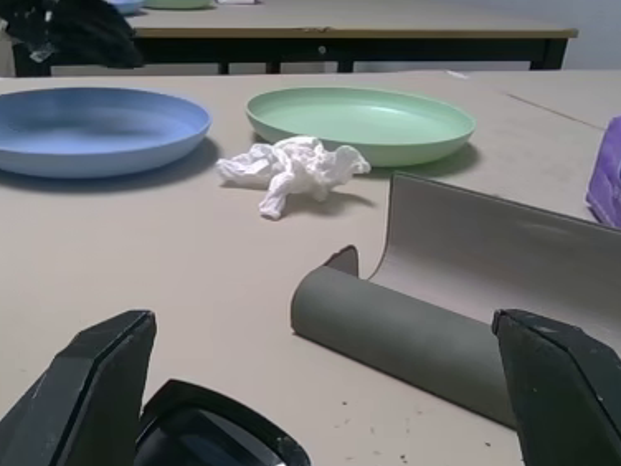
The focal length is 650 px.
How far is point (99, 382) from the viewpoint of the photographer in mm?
95

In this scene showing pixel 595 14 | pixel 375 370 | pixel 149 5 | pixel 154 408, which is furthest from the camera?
pixel 595 14

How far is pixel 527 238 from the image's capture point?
0.30 m

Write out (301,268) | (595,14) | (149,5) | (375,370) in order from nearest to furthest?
(375,370)
(301,268)
(149,5)
(595,14)

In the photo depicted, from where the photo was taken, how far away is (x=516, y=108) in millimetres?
741

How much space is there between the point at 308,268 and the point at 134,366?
0.23m

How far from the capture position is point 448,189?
31.3 cm

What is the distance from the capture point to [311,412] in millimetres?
232

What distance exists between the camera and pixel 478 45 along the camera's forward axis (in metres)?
1.45

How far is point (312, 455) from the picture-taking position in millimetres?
212

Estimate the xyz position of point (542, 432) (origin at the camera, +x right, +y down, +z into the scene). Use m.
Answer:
(0.037, 0.032, 0.104)

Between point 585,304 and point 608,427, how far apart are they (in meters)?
0.23

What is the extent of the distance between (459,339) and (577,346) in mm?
141

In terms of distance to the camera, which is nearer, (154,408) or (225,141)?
(154,408)

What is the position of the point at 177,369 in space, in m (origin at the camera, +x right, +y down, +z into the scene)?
(-0.051, 0.052, 0.245)

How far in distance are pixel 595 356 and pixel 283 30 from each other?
4.137ft

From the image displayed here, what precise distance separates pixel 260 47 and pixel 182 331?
43.52 inches

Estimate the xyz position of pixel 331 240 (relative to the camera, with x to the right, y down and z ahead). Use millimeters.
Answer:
(11, 4, 369)

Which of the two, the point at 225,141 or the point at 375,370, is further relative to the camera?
the point at 225,141

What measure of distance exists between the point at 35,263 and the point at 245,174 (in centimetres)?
17.0

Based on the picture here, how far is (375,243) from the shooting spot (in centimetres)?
37.4

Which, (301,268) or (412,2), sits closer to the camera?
(301,268)

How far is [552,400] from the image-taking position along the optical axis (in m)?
0.10
